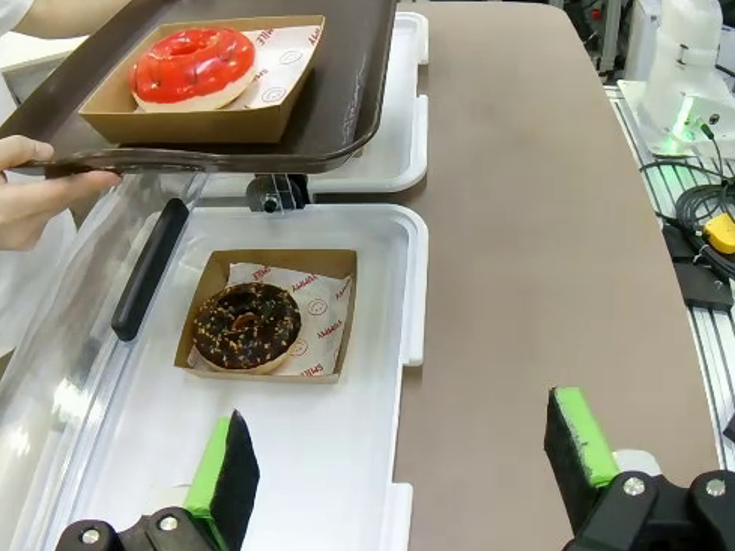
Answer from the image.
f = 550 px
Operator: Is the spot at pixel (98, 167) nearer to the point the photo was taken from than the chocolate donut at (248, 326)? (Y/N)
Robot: Y.
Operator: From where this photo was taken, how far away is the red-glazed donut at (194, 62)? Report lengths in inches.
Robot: 13.1 inches.
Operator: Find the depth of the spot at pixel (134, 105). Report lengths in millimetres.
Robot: 368 millimetres.
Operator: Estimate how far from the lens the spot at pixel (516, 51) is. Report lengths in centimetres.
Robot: 77.9 centimetres.
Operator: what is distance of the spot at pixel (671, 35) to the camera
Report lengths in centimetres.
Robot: 72.5 centimetres.
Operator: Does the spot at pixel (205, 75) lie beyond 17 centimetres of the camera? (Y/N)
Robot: Y.
